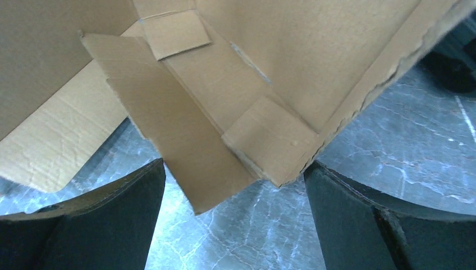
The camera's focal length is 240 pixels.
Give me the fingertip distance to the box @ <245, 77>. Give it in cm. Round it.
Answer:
9
